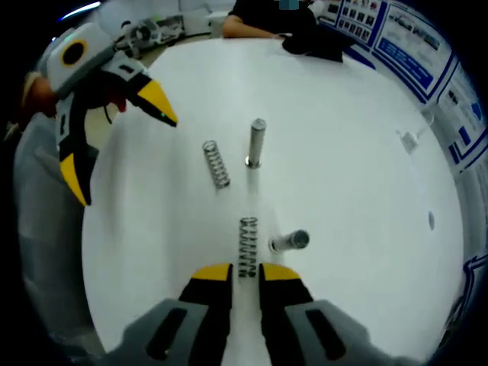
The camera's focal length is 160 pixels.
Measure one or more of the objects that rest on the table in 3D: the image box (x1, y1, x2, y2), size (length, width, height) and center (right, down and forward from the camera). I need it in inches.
1. metal pin: [268, 230, 310, 253], [0.5, 0.5, 2.3], [1.2, 1.7, 4.2] in
2. metal pin: [246, 118, 266, 169], [0.5, 0.5, 2.3], [0.4, -1.2, 5.6] in

